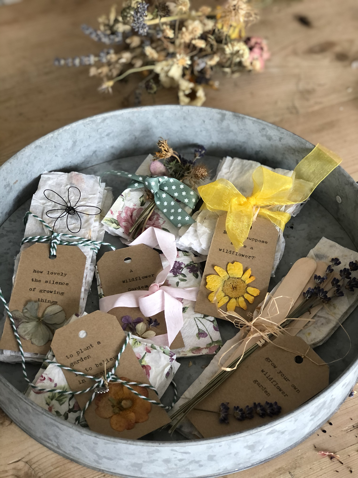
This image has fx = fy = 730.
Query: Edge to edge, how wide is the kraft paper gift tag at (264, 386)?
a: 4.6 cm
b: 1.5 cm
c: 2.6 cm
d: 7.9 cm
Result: a: 4.6 cm
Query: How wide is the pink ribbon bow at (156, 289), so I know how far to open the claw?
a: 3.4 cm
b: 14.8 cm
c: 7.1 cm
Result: c: 7.1 cm
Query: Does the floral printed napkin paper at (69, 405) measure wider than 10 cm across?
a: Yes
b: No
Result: b: No
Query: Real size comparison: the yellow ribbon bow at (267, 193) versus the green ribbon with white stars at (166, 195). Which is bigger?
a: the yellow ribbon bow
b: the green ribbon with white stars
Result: a: the yellow ribbon bow
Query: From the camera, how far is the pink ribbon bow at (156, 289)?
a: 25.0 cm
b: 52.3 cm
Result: b: 52.3 cm
